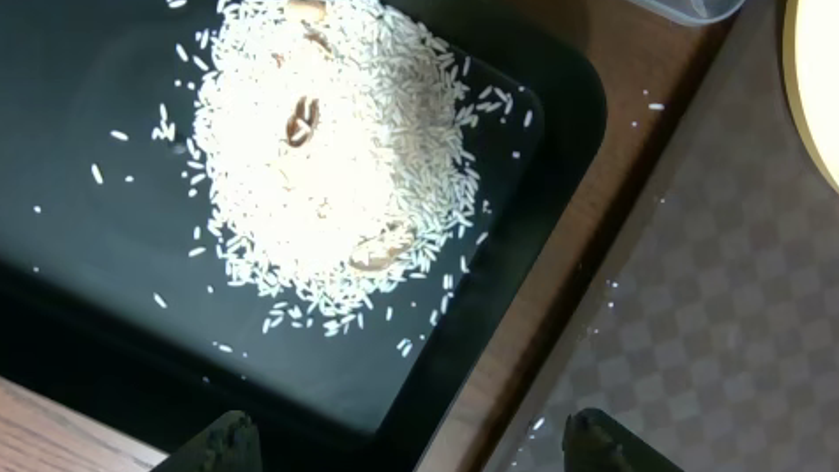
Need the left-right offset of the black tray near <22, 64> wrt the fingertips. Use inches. Left 5.7 inches.
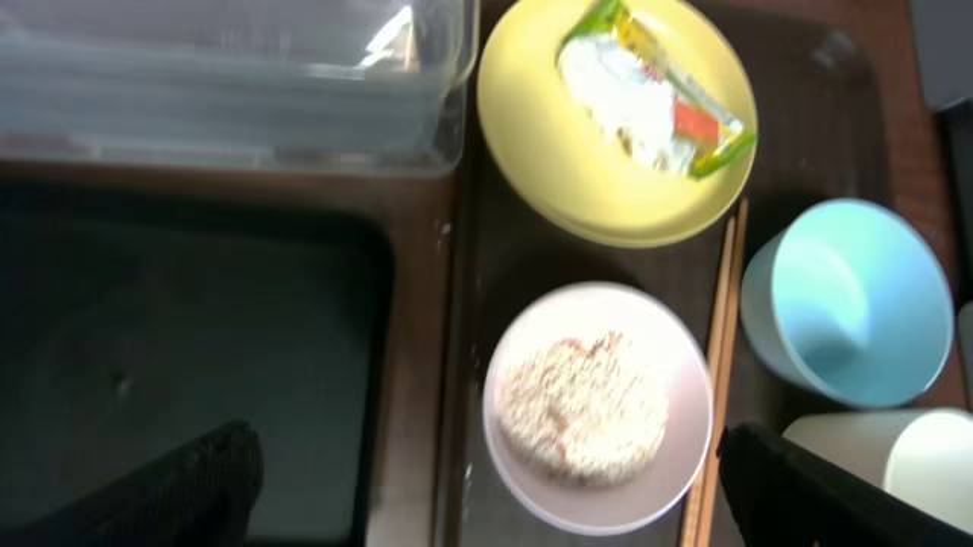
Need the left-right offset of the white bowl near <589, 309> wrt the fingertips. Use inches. Right 2.1 inches.
